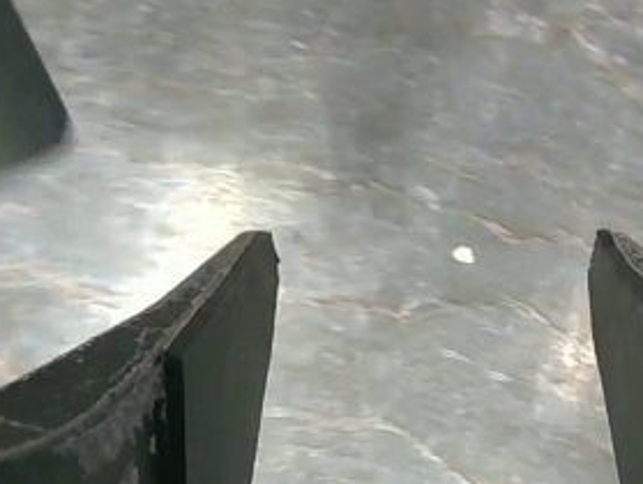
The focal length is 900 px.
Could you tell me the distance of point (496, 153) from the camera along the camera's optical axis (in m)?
0.367

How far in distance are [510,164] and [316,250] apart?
0.289 feet

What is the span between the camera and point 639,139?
0.356 metres

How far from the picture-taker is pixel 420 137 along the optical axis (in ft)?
1.224

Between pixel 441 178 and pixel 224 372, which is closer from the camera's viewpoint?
pixel 224 372

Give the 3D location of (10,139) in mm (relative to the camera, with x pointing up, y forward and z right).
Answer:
(23, 204, -67)

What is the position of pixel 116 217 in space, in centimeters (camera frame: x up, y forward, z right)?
(1.1, 39.9, -8.6)

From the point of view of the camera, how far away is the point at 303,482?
0.385 meters

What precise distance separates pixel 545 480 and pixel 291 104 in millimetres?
186

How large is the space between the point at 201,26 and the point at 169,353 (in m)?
0.311

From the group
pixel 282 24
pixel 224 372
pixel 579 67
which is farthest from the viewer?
pixel 282 24

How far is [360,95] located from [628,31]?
0.378 ft

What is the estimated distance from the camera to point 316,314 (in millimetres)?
383

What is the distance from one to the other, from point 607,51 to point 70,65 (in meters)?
0.231

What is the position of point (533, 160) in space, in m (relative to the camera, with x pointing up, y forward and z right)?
(0.034, 0.364, 0.088)

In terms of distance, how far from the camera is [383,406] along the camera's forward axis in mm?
378

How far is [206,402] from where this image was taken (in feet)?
0.361

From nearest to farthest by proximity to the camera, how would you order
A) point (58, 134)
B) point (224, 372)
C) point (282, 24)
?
point (224, 372) → point (58, 134) → point (282, 24)

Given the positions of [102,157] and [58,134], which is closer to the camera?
[58,134]

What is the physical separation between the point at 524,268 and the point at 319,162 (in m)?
0.096

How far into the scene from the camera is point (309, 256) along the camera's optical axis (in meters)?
0.383

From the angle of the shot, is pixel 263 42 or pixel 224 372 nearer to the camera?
pixel 224 372

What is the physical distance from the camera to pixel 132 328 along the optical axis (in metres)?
0.109
